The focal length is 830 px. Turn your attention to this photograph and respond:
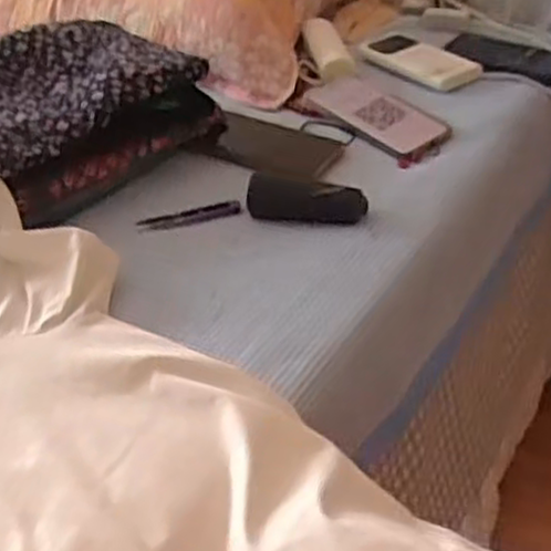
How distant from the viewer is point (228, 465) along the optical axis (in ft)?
1.786

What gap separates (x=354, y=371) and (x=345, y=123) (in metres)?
0.325

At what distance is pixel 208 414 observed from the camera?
57.2 centimetres

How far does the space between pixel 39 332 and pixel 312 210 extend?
0.283 metres

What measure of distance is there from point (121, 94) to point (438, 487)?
0.487 meters

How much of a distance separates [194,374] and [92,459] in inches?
3.75

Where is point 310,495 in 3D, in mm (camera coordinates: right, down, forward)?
(20, 135, 526)

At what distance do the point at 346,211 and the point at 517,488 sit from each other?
0.605 metres

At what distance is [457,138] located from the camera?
90.9 cm

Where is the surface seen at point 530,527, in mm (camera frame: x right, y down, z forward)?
(333, 331, 1162)

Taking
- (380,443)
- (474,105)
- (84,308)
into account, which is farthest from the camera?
(474,105)

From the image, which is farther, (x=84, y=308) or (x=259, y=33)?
(x=259, y=33)

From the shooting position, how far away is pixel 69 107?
800 mm

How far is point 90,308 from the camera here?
66.5cm

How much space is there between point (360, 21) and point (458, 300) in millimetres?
480

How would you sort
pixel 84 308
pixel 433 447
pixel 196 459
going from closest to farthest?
pixel 196 459 → pixel 84 308 → pixel 433 447

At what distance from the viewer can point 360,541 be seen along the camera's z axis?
48.9cm

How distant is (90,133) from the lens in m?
0.783

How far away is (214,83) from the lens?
1.021 meters

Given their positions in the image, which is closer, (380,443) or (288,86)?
(380,443)

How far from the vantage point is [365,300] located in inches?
28.78

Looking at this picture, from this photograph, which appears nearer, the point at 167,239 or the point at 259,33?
the point at 167,239

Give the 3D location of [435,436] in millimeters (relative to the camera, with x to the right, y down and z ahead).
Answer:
(150, 152, 821)
